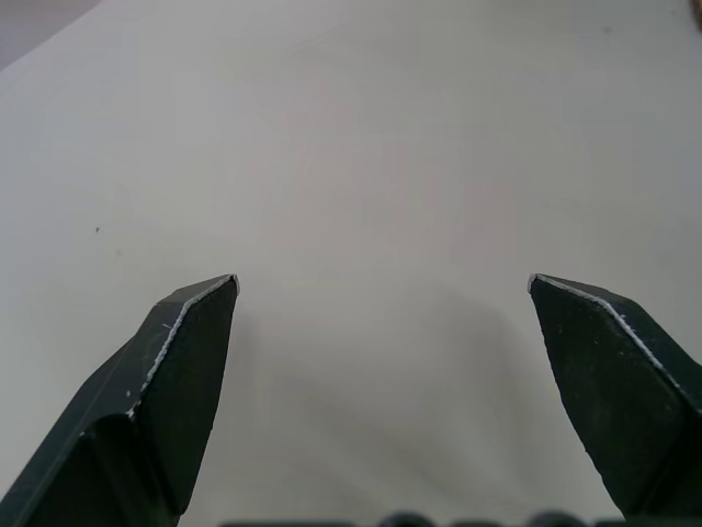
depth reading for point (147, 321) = 0.07 metres
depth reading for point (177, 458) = 0.07 metres
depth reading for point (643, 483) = 0.06 metres
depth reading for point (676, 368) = 0.06 metres
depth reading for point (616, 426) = 0.07 metres
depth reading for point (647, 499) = 0.06 metres
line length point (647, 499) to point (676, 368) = 0.02 metres
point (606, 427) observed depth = 0.07 metres
